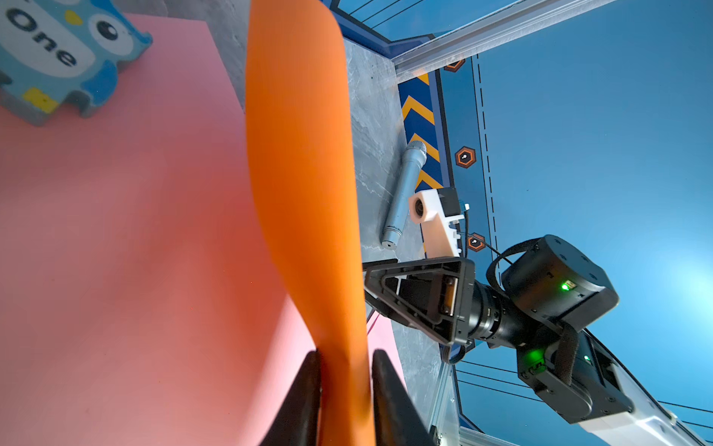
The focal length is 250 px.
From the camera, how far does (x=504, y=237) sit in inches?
23.84

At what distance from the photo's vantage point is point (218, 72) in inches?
7.50

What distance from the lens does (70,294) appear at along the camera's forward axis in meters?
0.12

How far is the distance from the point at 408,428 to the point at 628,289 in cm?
70.9

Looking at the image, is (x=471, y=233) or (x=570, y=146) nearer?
(x=570, y=146)

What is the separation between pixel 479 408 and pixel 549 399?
0.68 metres

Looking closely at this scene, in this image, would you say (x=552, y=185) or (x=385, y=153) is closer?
(x=385, y=153)

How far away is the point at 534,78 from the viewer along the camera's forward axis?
1.631ft

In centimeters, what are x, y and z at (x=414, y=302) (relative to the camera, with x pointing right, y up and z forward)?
(5.3, -6.9, 23.9)

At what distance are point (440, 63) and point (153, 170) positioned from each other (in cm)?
58.0

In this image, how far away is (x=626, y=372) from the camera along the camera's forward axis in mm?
283

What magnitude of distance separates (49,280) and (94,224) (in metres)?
0.03

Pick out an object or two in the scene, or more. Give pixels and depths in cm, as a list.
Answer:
- pink sheet (131, 252): 14.0 cm

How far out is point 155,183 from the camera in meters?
0.15

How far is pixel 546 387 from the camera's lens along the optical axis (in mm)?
250

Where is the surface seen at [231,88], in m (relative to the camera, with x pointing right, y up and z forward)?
(-0.101, 0.101, 0.199)

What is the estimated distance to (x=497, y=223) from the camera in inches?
23.77

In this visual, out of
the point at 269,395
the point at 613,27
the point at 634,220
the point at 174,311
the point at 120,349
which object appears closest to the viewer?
the point at 120,349
